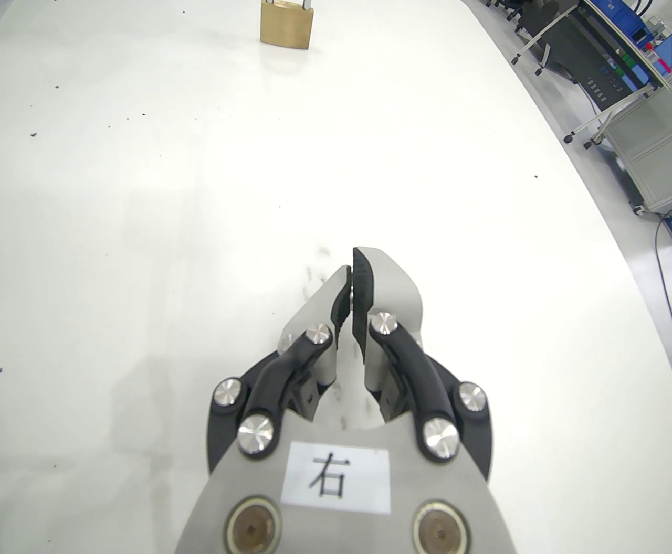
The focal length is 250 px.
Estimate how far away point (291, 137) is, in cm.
18.8
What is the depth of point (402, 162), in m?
0.213
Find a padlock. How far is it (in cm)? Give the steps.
Pixel: (286, 23)
Edges: (260, 22), (312, 25)
Size in the image = √((312 - 260)² + (25 - 22)²) = 52 px
Physical size ≈ 4.5 cm
Depth = focal length · physical size / size in the image = 250 · 4.5 / 52 = 21.6 cm
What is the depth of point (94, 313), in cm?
11.1
